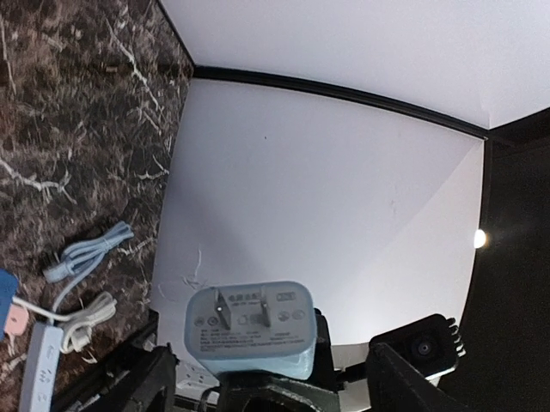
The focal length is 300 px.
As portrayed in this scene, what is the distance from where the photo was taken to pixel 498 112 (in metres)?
0.635

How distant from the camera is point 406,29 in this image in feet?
1.490

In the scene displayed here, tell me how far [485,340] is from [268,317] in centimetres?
260.4

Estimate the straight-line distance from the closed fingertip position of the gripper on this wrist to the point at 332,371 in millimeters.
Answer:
77

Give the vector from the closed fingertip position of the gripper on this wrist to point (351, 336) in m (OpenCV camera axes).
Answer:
(0.240, 0.323, 0.685)

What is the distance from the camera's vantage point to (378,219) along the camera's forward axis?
786 mm

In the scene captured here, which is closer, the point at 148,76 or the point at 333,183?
the point at 148,76

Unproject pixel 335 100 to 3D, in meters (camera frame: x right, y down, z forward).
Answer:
(0.197, -0.308, 0.802)

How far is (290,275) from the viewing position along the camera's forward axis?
0.787 meters

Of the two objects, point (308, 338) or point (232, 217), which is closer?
point (308, 338)

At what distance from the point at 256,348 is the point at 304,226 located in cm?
71.6

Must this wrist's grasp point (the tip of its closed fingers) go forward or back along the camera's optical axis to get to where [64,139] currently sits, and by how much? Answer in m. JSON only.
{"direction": "forward", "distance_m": 0.228}

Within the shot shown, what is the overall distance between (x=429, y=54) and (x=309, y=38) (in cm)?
26.5

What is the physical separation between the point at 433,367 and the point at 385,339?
35mm

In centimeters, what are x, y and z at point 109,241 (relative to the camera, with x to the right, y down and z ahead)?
(-25.8, 5.7, 43.4)

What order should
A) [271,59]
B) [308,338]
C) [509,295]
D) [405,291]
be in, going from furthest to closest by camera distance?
[509,295]
[405,291]
[271,59]
[308,338]

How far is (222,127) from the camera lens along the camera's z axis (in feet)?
2.644

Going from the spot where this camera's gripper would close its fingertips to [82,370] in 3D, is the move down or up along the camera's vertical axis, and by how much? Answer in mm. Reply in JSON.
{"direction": "down", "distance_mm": 242}

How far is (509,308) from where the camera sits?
166.1 centimetres

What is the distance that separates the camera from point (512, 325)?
1.566 meters

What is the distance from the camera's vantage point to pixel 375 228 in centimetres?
78.5

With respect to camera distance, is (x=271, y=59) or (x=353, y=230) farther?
(x=353, y=230)

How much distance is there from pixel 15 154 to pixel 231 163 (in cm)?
59.1

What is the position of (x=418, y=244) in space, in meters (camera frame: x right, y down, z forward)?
(0.439, 0.108, 0.781)

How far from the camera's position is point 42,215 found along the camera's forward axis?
303mm

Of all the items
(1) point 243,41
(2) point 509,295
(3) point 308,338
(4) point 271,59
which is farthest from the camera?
(2) point 509,295
